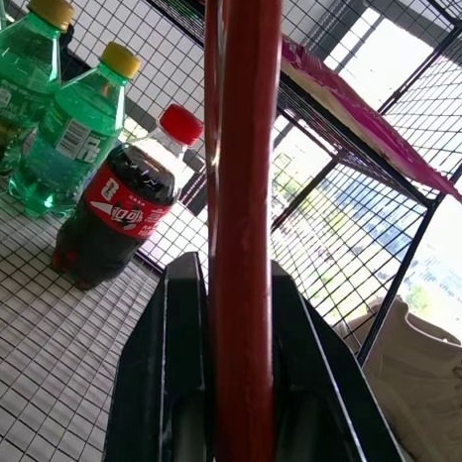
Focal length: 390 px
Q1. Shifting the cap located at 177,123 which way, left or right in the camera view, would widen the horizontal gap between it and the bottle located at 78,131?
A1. right

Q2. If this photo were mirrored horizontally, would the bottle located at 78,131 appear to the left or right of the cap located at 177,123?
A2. right

